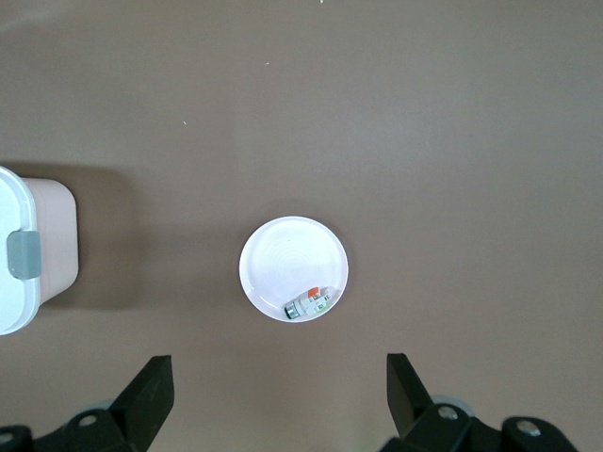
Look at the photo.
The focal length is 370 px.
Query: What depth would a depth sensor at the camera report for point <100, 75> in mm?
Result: around 601 mm
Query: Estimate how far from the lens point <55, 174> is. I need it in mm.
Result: around 625 mm
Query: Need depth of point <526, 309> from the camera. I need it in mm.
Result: around 633 mm
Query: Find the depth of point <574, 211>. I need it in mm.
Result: around 608 mm
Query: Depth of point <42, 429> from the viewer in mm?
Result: around 692 mm
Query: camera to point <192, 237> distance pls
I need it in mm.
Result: around 634 mm
